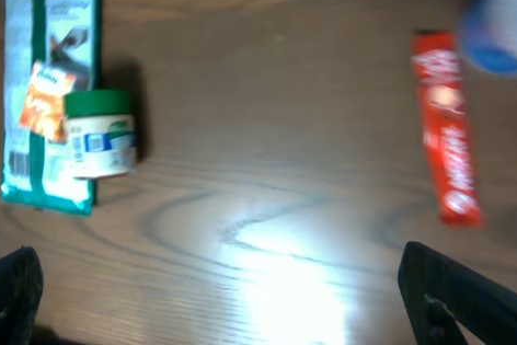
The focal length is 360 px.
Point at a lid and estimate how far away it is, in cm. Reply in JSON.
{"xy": [105, 102], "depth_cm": 33.5}
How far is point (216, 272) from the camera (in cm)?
37.0
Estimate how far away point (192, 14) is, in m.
0.353
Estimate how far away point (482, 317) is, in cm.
6.6
